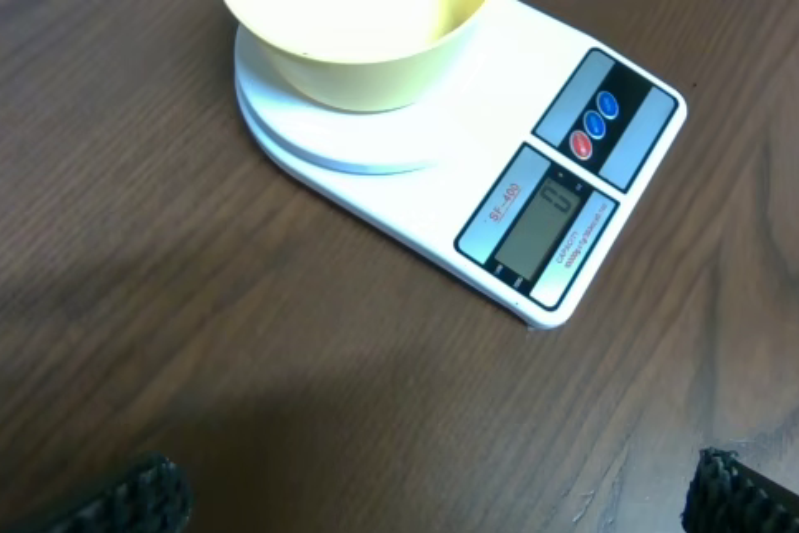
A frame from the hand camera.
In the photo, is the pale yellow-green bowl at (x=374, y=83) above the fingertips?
Yes.
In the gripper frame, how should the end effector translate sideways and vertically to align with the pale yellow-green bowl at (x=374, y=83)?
26 mm left, 55 mm up.
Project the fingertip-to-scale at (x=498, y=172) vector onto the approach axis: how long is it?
184 mm.
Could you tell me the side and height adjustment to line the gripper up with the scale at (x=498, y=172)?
27 mm right, 13 mm up.
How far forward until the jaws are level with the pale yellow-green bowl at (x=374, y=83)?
161 mm.
